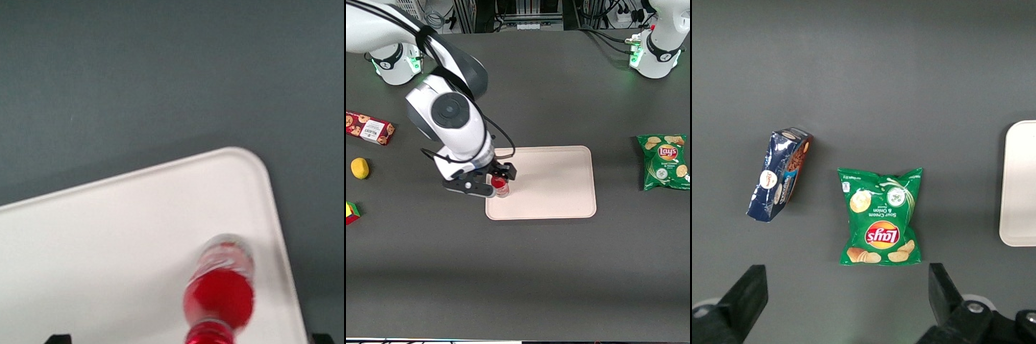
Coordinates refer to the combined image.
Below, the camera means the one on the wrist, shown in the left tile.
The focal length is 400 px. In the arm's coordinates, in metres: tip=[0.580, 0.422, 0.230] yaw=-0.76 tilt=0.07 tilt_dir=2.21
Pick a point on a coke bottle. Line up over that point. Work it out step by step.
Coke bottle: pixel (215, 313)
Where the gripper would land: (219, 230)
Offset right in the picture ≈ 0.004 m
Offset up in the picture ≈ -0.026 m
Picture right, in the arm's axes = (cos(yaw), sin(yaw)) = (cos(-0.76), sin(-0.76)) = (0.725, -0.689)
Picture up, in the arm's axes = (-sin(yaw), cos(yaw)) = (0.689, 0.725)
Move = offset right × picture right + offset up × picture up = 0.004 × (0.725, -0.689) + (-0.026) × (0.689, 0.725) = (-0.015, -0.022) m
Target = tip + move = (0.580, 0.422) + (-0.015, -0.022) = (0.565, 0.400) m
Distance to move = √((-0.015)² + (-0.022)²) = 0.027 m
Already lined up (within 0.02 m)? 0.027 ≥ 0.02, so no
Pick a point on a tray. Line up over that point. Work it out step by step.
Tray: pixel (81, 265)
Where the gripper would land: (219, 230)
Offset right in the picture ≈ -0.138 m
Offset up in the picture ≈ -0.033 m
Picture right, in the arm's axes = (cos(yaw), sin(yaw)) = (cos(-0.76), sin(-0.76)) = (0.725, -0.689)
Picture up, in the arm's axes = (-sin(yaw), cos(yaw)) = (0.689, 0.725)
Move = offset right × picture right + offset up × picture up = -0.138 × (0.725, -0.689) + (-0.033) × (0.689, 0.725) = (-0.123, 0.071) m
Target = tip + move = (0.580, 0.422) + (-0.123, 0.071) = (0.457, 0.493) m
Distance to move = √((-0.123)² + 0.071²) = 0.142 m
Already lined up (within 0.02 m)? 0.142 ≥ 0.02, so no
